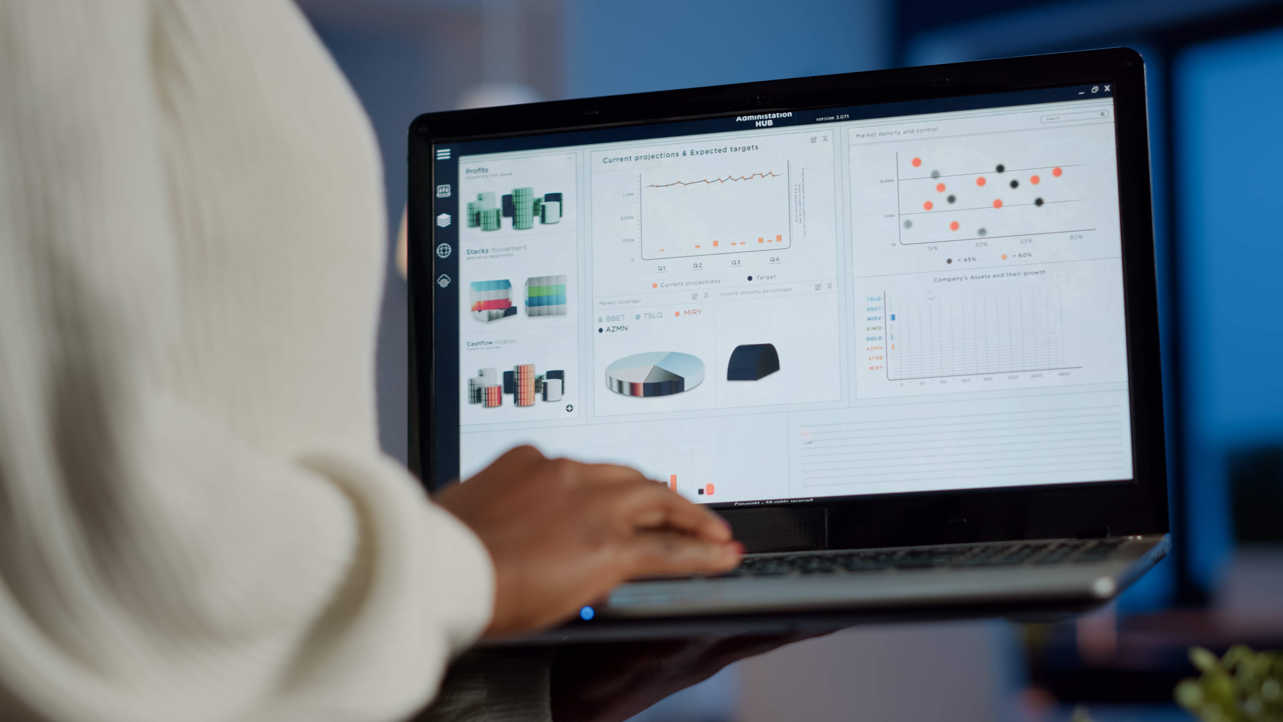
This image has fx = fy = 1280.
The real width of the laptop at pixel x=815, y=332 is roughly 39.0 centimetres.
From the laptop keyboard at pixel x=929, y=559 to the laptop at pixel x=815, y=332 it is 14.2 centimetres.
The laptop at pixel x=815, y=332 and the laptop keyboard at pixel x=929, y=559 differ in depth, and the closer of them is the laptop keyboard.
